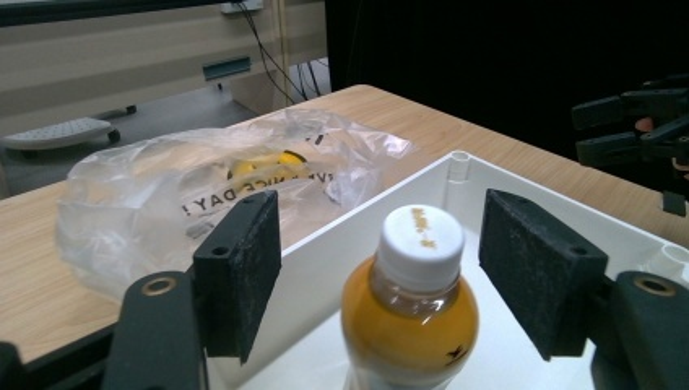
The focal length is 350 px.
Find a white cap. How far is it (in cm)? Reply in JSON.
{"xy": [421, 234], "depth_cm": 12.2}
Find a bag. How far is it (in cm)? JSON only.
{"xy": [153, 190], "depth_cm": 28.7}
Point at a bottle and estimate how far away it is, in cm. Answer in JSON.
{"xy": [410, 311], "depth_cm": 12.7}
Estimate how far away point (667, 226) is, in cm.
38.3
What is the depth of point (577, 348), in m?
0.07
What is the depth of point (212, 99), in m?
2.18
